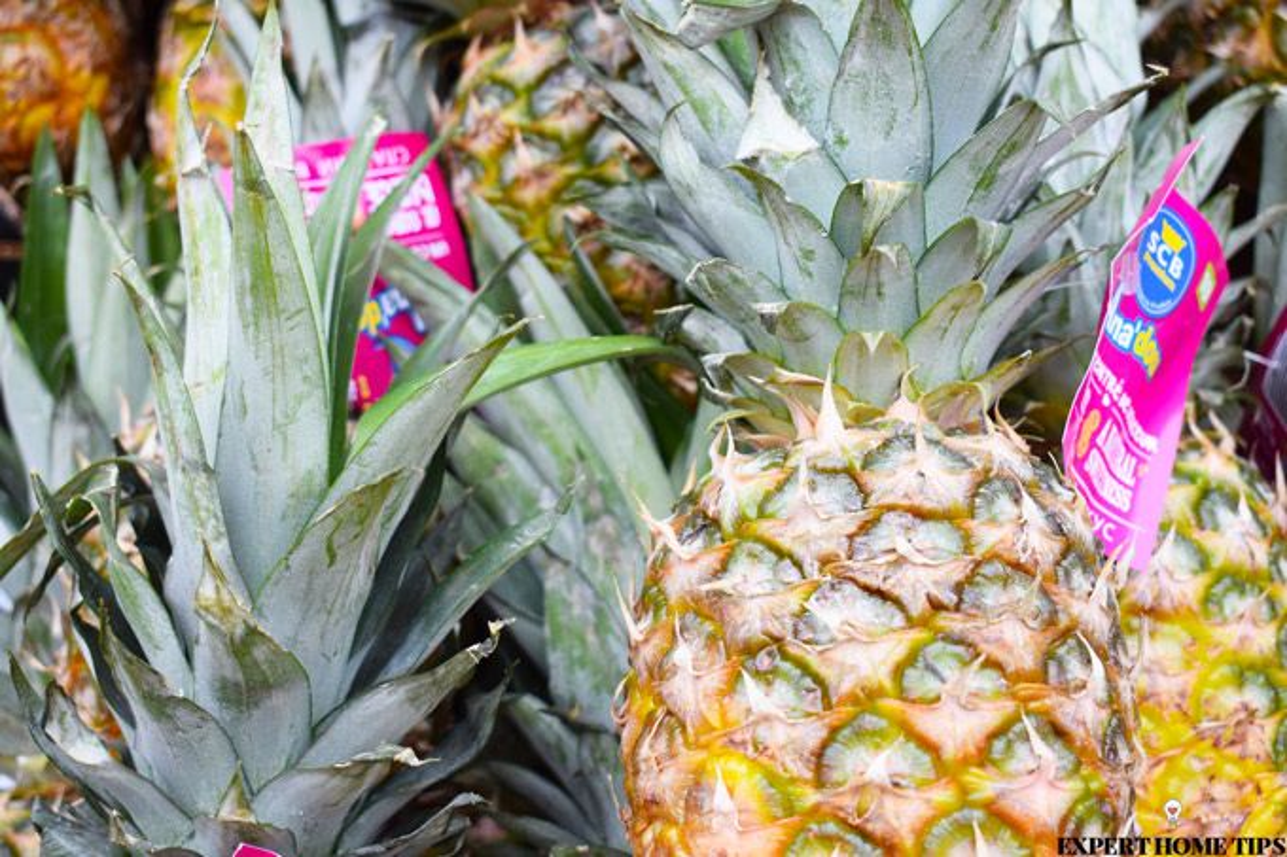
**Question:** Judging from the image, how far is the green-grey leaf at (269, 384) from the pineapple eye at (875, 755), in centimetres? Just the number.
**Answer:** 16.6

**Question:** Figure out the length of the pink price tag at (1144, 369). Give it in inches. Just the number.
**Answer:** 4.4

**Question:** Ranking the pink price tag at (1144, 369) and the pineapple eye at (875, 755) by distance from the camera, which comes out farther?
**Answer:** pink price tag

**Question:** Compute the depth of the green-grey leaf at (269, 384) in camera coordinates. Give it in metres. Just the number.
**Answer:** 0.505

